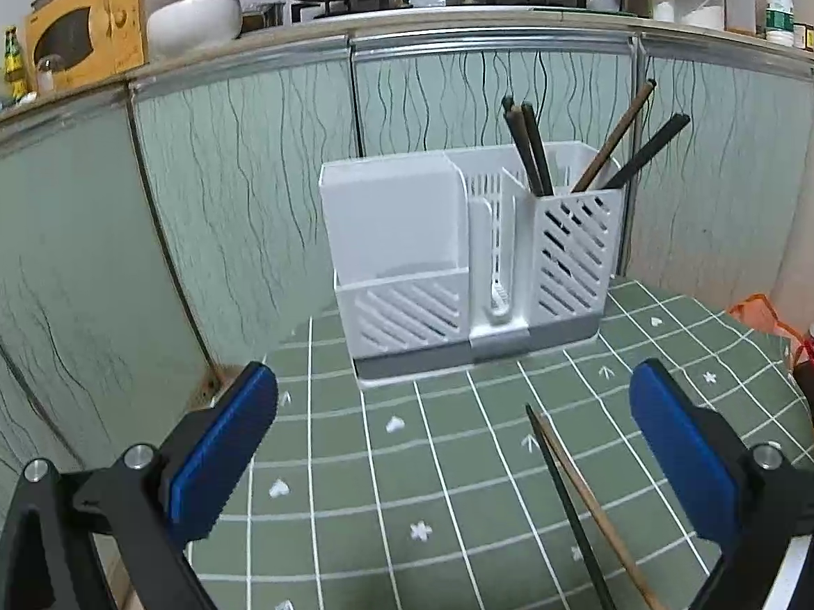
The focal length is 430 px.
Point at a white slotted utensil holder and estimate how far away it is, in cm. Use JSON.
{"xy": [473, 269], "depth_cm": 34.2}
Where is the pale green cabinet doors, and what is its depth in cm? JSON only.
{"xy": [229, 179], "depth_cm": 68.8}
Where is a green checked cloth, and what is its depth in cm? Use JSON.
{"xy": [424, 492], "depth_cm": 27.2}
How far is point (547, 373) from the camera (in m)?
0.375
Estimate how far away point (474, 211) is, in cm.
32.2
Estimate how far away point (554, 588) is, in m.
0.199
